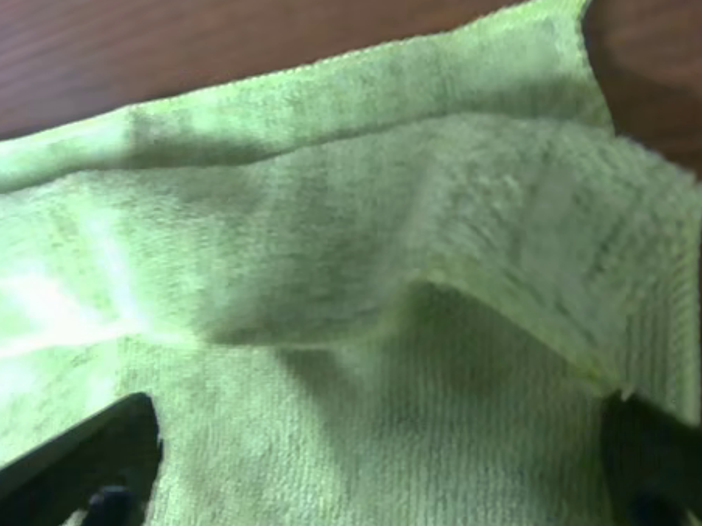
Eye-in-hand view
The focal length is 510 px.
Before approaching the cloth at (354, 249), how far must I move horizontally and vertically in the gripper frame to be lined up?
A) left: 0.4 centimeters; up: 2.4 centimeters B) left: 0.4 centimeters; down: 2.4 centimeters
A)
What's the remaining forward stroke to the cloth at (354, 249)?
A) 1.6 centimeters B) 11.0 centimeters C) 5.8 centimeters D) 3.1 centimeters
D)
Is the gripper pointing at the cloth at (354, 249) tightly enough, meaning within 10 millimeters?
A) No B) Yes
A)
